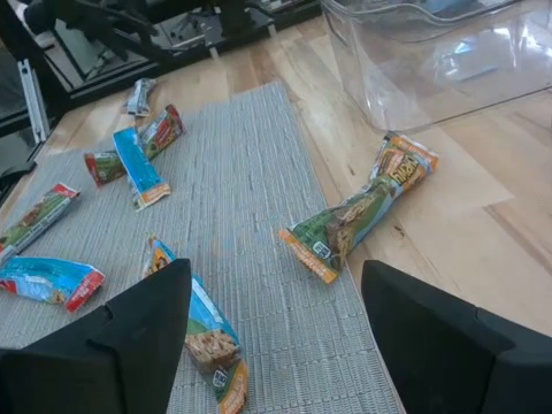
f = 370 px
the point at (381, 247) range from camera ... 25.1 centimeters.
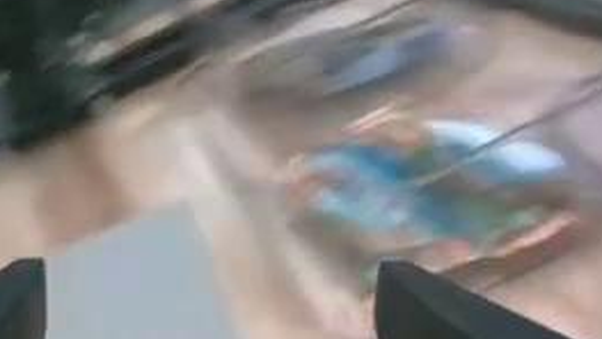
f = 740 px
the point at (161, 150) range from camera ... 60.5 centimeters.
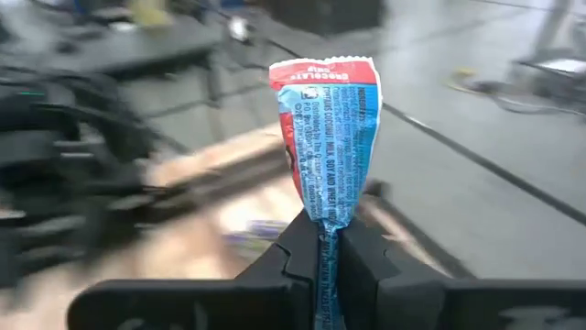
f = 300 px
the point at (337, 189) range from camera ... 8.7 centimeters.
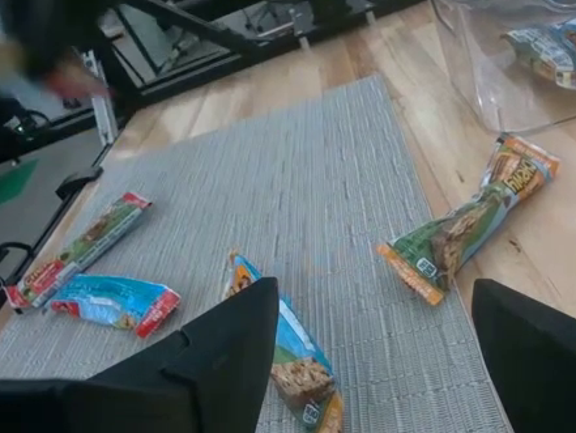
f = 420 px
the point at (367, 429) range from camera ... 19.3 centimeters.
